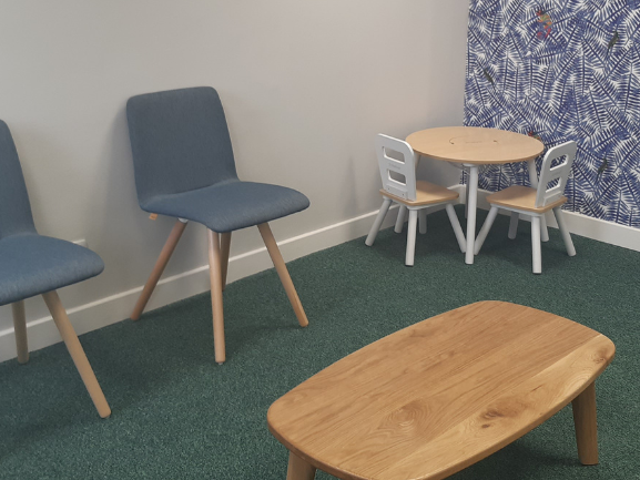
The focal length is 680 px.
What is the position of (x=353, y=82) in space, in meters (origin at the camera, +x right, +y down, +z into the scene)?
(0.15, -0.73, 3.15)

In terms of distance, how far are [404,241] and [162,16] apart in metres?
1.54

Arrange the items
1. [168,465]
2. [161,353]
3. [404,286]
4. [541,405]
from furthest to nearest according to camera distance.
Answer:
[404,286], [161,353], [168,465], [541,405]

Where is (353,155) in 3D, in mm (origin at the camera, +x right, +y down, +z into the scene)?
(161, -405, 3262)

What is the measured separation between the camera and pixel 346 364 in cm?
157

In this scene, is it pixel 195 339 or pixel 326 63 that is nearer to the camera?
pixel 195 339

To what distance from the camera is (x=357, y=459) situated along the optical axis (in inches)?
49.0

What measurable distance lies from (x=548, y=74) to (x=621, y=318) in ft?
4.51

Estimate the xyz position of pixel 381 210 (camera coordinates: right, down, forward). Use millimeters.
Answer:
(287, -140, 3178)

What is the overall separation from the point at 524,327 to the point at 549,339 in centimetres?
8

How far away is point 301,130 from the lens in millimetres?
3008

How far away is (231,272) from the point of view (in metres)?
2.89

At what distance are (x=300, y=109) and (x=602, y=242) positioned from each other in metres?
1.58

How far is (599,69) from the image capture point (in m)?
3.09

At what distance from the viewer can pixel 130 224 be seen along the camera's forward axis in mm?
2577

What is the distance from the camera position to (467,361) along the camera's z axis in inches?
61.6

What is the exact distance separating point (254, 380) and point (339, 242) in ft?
4.14

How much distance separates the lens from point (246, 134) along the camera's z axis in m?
2.83

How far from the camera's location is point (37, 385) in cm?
219

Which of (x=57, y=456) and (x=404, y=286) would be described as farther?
(x=404, y=286)

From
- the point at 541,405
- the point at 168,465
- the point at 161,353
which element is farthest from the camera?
the point at 161,353

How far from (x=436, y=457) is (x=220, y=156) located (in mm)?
1634
